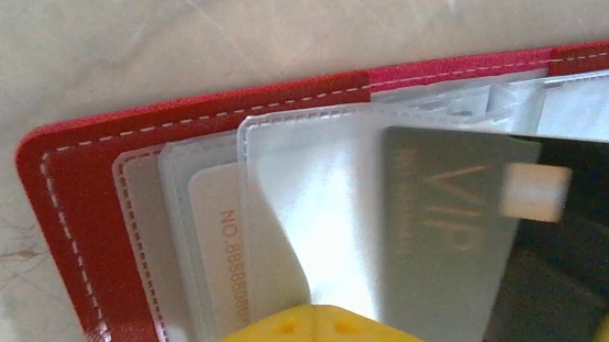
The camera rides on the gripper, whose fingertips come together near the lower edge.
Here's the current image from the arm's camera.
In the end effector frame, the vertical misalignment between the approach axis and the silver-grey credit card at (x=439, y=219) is 2.1cm up.
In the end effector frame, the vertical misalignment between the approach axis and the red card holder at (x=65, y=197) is 3.7cm up.
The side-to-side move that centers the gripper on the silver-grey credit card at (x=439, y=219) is 2.7cm right.
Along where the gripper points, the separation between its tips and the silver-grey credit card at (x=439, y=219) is 1.0cm.
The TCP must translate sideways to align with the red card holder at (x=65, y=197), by 4.1cm left.
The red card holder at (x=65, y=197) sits 7.0cm from the camera.
